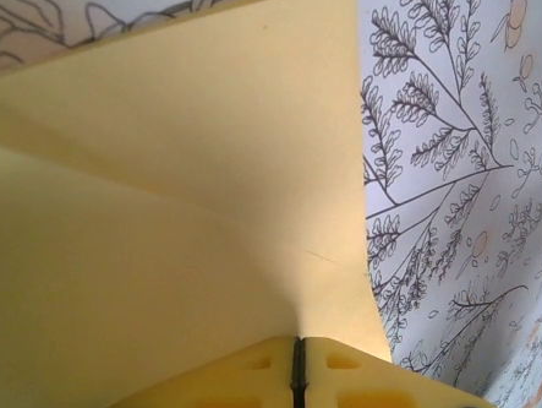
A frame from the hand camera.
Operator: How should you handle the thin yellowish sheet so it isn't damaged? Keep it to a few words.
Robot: Pinch an edge gently, avoid creasing
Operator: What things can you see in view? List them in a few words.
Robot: Yellowish sheet, plant-patterned surface, yellow gripper fingers
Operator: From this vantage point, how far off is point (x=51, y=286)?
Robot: 56mm
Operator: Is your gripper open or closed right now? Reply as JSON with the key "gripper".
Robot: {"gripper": "closed"}
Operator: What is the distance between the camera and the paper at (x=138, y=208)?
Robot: 61mm
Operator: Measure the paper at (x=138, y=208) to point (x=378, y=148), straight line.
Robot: 52mm
